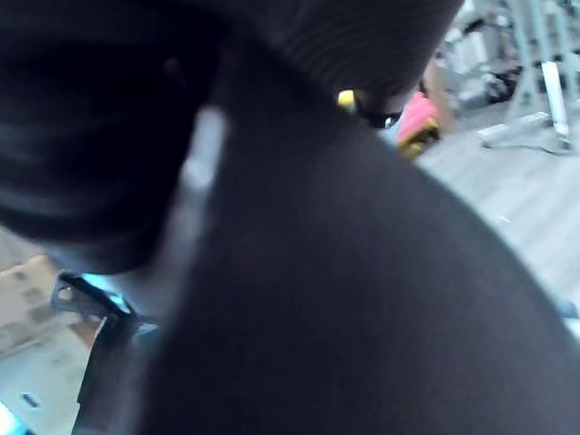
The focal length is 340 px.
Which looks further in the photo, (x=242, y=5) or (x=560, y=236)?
(x=560, y=236)

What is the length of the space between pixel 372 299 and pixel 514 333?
3.4 centimetres

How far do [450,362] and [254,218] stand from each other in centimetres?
4.1

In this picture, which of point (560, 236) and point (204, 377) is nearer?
point (204, 377)

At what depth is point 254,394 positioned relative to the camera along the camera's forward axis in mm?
48

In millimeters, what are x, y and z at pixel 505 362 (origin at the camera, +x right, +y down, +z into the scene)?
(40, 27, 63)

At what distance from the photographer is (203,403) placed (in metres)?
0.063

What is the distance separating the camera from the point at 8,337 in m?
1.081

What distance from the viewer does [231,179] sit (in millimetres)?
57

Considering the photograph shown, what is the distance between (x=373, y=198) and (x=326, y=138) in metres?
0.014

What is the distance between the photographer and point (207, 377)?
2.01 inches

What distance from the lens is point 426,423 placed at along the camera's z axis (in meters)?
0.051

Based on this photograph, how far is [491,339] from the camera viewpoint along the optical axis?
0.064m

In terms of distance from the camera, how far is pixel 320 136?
63 millimetres

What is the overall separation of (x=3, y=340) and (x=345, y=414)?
147.1cm

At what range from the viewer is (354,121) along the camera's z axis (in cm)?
6.7

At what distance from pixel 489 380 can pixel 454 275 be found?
1.9 centimetres

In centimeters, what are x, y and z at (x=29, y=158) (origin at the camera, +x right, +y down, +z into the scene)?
(-4.6, -1.0, 5.9)

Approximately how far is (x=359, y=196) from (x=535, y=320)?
5.0 cm

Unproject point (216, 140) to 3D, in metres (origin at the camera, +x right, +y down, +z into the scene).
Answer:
(-0.012, -0.013, 0.058)
